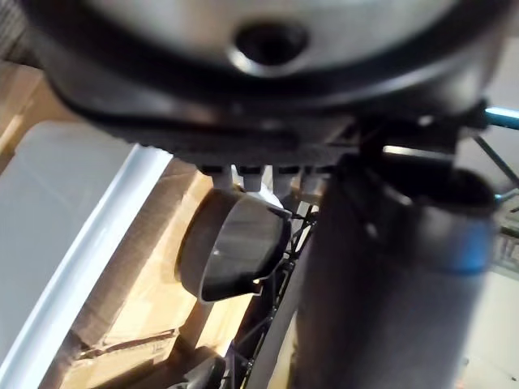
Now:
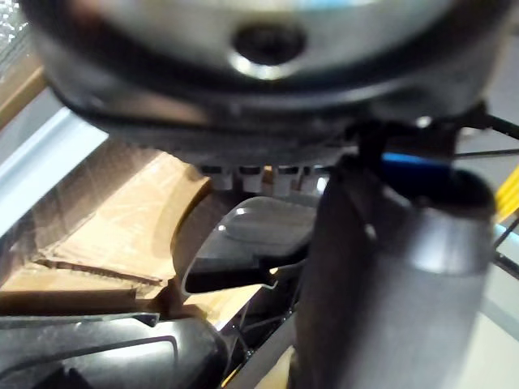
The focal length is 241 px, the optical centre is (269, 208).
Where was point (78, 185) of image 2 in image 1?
[110, 286]
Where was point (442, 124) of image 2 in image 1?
on the gripper
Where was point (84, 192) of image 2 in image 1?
[117, 289]
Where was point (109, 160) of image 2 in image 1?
[128, 260]
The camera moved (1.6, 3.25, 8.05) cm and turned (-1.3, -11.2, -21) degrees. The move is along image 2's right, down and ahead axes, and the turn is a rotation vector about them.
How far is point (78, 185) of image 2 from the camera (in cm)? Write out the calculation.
Match in image 1: (110, 286)
Lens distortion: small
Corrected for the turn = (110, 286) rotated by (1.3, 11.2, 21) degrees = (156, 225)
Shift in x = 156 - 78 = 78 px
Pixels from centre = 156 - 269 = -113 px
Depth = (focal length × move right - pixels from centre × move ahead) / shift = (241 × 1.6 - (-113) × 8.05) / 78 = (385.6 - (-909.65)) / 78 = 1295.25 / 78 = 16.6 cm
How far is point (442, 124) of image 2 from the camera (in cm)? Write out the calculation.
Match in image 1: it moves with the camera, so can't triangulate
Depth ≈ 5.1 cm
